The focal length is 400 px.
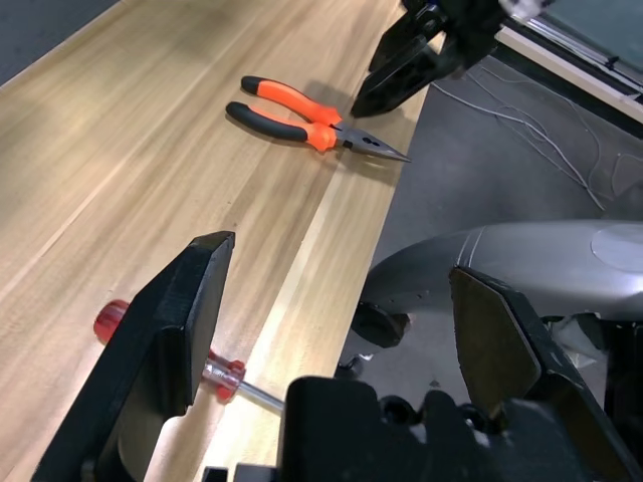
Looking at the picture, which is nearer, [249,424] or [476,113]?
[249,424]

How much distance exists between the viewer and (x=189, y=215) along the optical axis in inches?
11.17

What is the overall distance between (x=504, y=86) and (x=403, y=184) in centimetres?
72.7

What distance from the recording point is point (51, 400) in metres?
0.211

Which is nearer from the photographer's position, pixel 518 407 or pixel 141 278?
pixel 518 407

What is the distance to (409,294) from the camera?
0.487 meters

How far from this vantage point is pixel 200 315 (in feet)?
0.291

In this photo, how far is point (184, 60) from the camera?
369mm

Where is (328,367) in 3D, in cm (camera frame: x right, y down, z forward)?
(0.6, 7.7, 24.7)

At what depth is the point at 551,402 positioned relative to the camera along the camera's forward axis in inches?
3.15

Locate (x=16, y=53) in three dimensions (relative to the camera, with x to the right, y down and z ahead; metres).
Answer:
(-0.211, -0.134, 0.278)

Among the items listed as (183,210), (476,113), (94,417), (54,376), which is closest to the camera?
(94,417)

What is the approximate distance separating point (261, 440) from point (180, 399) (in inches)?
6.02

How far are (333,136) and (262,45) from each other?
5.86 inches

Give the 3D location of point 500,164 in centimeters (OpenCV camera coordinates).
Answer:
(61.2, -26.8, 131.5)

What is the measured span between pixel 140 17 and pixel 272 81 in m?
0.163

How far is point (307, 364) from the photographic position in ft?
0.806

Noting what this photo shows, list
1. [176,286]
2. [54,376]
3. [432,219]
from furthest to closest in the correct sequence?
[432,219] > [54,376] > [176,286]

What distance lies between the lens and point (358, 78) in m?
0.398

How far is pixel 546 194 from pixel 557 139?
294 mm

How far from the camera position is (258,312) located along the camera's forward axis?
0.841 feet

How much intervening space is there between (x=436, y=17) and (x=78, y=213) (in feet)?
0.949

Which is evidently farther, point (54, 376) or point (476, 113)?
point (476, 113)
